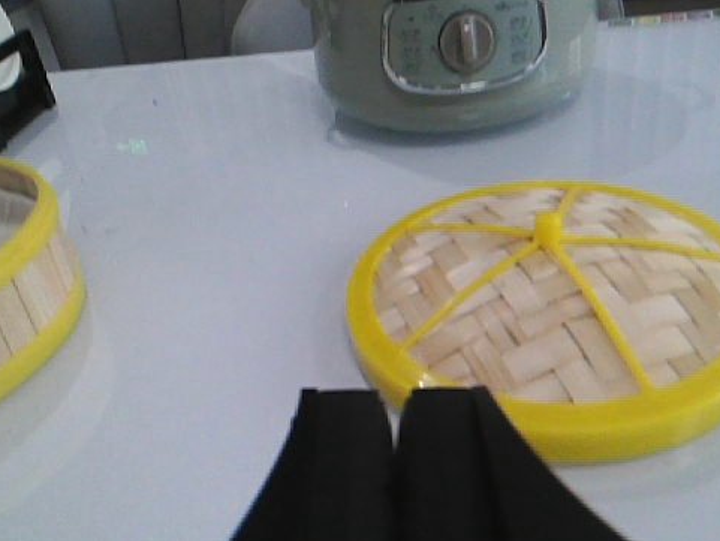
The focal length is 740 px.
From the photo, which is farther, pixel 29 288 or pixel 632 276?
pixel 29 288

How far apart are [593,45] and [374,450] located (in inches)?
23.04

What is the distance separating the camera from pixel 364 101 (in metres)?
0.597

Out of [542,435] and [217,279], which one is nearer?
[542,435]

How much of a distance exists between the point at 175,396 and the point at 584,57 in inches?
16.59

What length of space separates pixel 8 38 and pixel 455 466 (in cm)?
76.3

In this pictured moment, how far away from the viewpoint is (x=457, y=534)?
8.5cm

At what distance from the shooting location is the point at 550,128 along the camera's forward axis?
60.8 cm

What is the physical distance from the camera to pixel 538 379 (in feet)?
1.063

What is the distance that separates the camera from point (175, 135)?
27.26 inches

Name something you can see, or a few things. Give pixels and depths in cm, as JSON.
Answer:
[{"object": "flat woven bamboo lid", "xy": [560, 313], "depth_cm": 34.4}]

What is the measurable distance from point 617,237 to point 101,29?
1.349 m

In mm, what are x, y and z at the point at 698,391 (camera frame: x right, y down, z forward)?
(144, 51, 312)

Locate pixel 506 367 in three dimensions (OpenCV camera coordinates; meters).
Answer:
(0.066, 0.044, 0.331)

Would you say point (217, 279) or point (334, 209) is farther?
point (334, 209)

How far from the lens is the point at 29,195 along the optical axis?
1.598 ft

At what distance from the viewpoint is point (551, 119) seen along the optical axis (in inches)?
24.54

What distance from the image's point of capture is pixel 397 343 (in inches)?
14.27
